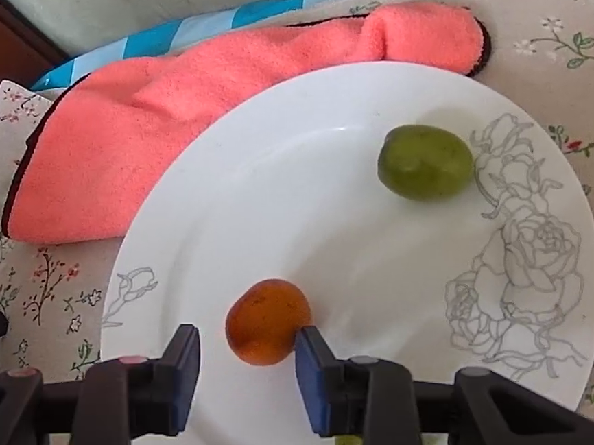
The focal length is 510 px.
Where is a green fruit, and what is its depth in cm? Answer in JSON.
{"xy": [422, 160], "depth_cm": 16.7}
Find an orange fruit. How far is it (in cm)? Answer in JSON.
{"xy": [267, 318], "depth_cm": 14.3}
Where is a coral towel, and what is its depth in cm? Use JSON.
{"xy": [114, 132], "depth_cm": 28.0}
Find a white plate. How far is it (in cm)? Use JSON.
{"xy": [491, 278], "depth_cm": 15.8}
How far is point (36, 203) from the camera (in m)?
0.295
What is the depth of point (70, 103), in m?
0.309
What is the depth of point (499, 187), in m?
0.165
